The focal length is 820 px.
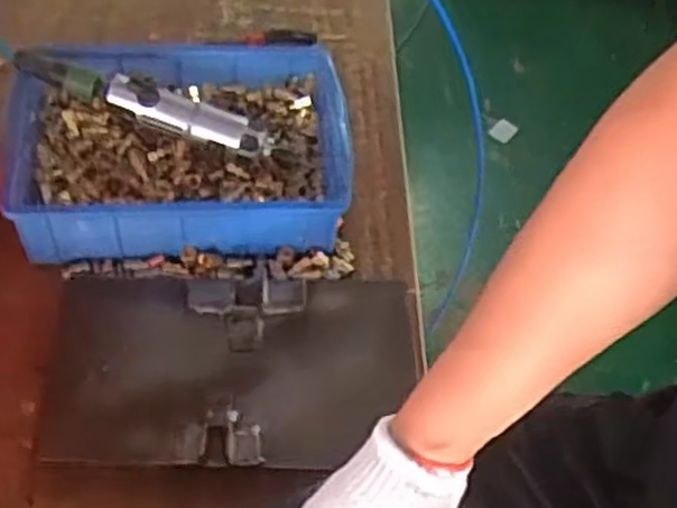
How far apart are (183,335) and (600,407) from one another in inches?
13.39

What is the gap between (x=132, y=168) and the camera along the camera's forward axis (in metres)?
0.782

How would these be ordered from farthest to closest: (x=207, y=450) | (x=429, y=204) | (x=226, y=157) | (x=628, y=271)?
(x=429, y=204)
(x=226, y=157)
(x=207, y=450)
(x=628, y=271)

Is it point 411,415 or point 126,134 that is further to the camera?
point 126,134

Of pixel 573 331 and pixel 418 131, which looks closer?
pixel 573 331

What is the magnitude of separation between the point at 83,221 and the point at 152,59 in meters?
0.190

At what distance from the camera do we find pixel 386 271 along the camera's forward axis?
76.7 centimetres

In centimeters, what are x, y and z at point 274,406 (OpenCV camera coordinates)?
(-5.2, 12.3, 65.0)

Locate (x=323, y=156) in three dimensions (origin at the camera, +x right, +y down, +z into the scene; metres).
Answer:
(-0.015, -0.092, 0.783)

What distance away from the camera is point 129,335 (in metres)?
0.686

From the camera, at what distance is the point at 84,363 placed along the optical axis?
66.6 centimetres

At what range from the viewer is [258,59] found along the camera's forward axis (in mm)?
804

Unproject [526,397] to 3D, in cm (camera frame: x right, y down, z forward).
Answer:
(10.3, 7.9, 44.9)

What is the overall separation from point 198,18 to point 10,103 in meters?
0.258

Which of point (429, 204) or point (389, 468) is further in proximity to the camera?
point (429, 204)

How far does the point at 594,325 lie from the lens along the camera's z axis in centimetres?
43.7

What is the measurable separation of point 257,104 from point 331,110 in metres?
0.083

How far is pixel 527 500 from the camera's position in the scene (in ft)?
2.021

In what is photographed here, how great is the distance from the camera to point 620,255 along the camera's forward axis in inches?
16.27

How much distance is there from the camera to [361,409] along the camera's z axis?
0.655m

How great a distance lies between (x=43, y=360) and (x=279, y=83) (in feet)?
1.154

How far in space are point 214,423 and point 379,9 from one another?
57.2 centimetres

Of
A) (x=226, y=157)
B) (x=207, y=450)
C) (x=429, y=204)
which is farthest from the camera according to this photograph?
(x=429, y=204)
